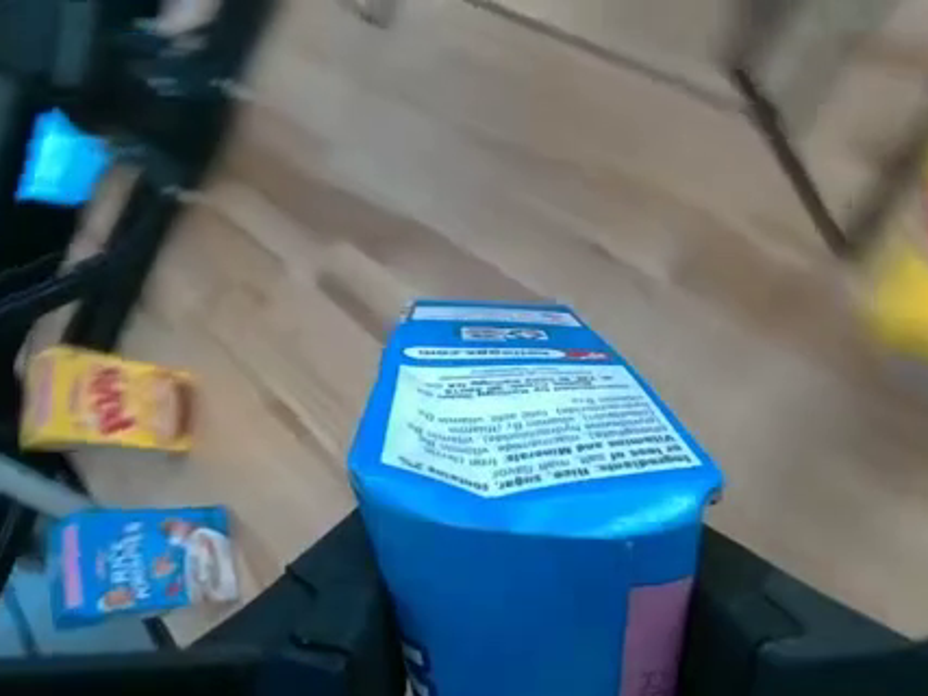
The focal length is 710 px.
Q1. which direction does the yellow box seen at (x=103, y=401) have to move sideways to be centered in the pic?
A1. right

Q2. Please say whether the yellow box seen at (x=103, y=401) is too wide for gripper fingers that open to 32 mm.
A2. Yes.

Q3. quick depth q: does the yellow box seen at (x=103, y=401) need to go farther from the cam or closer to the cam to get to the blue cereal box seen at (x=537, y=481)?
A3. closer

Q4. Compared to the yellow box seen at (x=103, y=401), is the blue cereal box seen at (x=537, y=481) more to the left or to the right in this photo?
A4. right

